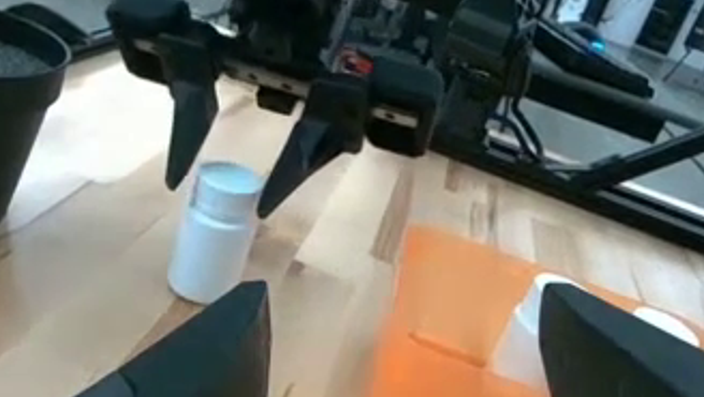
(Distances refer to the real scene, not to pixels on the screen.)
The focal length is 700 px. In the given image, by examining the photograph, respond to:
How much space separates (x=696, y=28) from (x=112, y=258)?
4.451 m

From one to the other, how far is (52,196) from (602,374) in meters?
0.413

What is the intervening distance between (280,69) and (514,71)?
1.493 ft

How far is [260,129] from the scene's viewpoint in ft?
2.187

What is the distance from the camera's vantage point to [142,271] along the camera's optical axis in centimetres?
39.7

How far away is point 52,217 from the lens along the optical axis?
0.413 m

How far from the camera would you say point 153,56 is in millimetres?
371

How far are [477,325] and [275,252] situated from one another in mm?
141

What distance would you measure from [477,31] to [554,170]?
0.190 meters

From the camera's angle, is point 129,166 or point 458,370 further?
point 129,166

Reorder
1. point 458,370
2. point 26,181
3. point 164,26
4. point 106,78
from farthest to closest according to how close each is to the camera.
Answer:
point 106,78 > point 26,181 > point 164,26 > point 458,370

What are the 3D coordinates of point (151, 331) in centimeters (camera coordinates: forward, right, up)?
(35.2, -10.2, -6.7)

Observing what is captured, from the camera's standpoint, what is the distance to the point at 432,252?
42.4 cm

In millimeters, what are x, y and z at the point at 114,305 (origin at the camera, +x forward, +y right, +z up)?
(360, -123, -56)

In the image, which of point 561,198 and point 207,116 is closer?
point 207,116

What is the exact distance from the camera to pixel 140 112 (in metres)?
0.593

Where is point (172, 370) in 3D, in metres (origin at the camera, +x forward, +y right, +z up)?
(0.074, -0.019, -0.018)

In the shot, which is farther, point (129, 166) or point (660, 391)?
point (129, 166)

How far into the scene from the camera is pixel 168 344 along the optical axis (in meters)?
0.082

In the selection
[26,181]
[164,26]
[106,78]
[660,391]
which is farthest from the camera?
[106,78]

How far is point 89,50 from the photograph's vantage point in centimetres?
66.1

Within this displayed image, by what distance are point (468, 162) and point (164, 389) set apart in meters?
0.715

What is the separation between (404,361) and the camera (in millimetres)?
296
